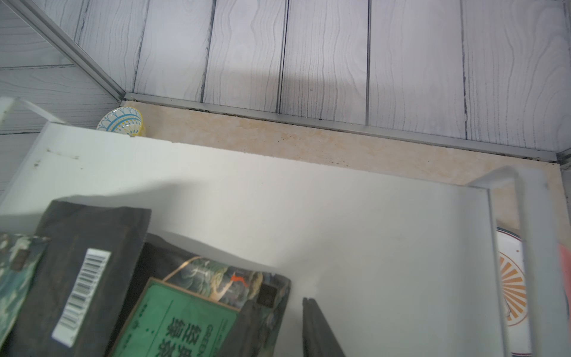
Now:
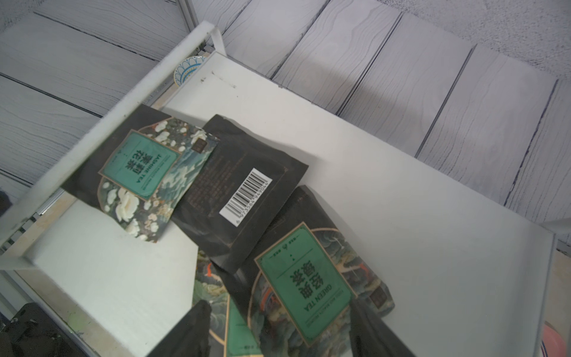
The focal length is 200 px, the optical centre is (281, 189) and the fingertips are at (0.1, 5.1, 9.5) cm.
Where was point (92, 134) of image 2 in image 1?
out of view
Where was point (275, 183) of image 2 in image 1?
[115, 254]
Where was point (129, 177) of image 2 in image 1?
out of view
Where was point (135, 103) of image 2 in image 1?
out of view
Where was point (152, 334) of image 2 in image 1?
out of view
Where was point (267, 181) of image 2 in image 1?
[105, 258]
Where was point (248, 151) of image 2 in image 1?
[82, 229]
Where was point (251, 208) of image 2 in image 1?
[87, 308]
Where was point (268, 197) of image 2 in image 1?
[107, 279]
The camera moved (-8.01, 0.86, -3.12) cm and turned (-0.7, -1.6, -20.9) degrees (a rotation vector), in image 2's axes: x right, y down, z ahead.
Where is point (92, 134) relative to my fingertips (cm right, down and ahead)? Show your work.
Match in image 1: out of view, so can't triangulate
Depth by eye ≈ 12.5 cm
Right of the camera = (x − centre x) × depth / focal length = (92 − 281) × 12.5 / 200 = -11.8 cm
Down from the camera = (y − centre y) × depth / focal length = (134 − 189) × 12.5 / 200 = -3.4 cm
Offset = (right, down, depth) − fingertips = (-11.8, -3.4, 12.5) − (0.1, 5.1, 9.5) = (-11.9, -8.5, 3.0) cm
If I closed now, would that point be between the fingertips? no
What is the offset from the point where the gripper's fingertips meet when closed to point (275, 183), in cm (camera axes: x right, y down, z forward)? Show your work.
Match in image 1: (115, 254)
Lens distortion: small
Corrected for the turn = (115, 254) rotated by (0.7, 1.6, 20.9) degrees = (113, 189)
Disparity in x = 113 − 275 = -162 px
Pixels from centre = 113 − 281 = -168 px
Depth = (focal length × move right − pixels from centre × move ahead) / disparity = (200 × (-8.01) − (-168) × (-3.12)) / (-162) = (-1602 − 524.16) / (-162) = -2126.16 / (-162) = 13.1 cm
Right of the camera = (x − centre x) × depth / focal length = (275 − 281) × 13.1 / 200 = -0.4 cm
Down from the camera = (y − centre y) × depth / focal length = (183 − 189) × 13.1 / 200 = -0.4 cm
Offset = (right, down, depth) − fingertips = (-0.4, -0.4, 13.1) − (0.1, 5.1, 9.5) = (-0.5, -5.5, 3.6) cm
If I closed now, would that point be between the fingertips? no
